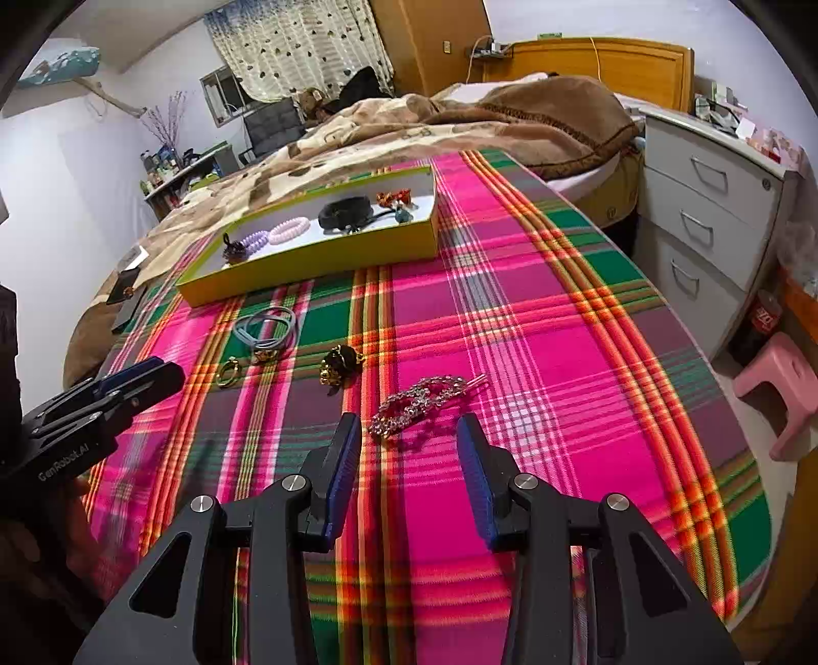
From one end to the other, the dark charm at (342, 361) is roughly 0.027 metres.
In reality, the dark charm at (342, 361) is 0.018 metres wide.
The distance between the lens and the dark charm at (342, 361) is 0.171 metres.
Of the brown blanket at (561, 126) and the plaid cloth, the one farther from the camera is the brown blanket.
